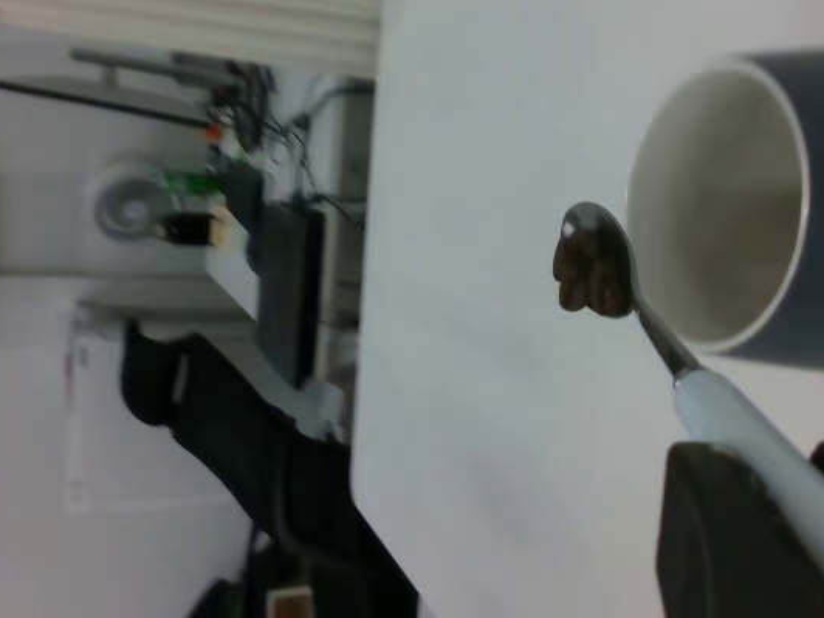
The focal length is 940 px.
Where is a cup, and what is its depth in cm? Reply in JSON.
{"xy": [764, 183], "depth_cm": 26.6}
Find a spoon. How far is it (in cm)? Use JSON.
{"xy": [823, 518], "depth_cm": 11.4}
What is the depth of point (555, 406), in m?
0.494
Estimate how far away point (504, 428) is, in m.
0.552
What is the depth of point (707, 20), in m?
0.385
